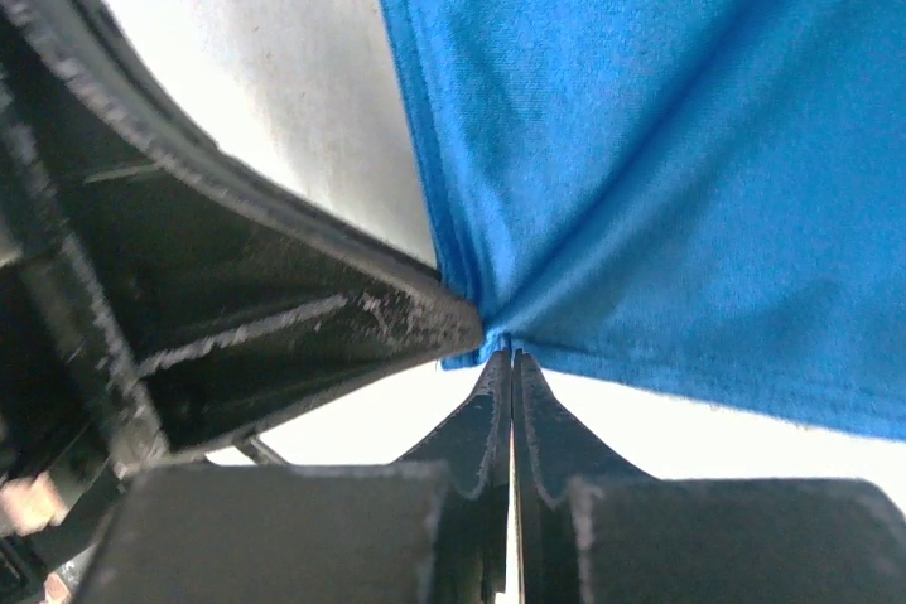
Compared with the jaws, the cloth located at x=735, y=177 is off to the right.
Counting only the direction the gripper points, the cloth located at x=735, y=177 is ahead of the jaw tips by 1 centimeter.
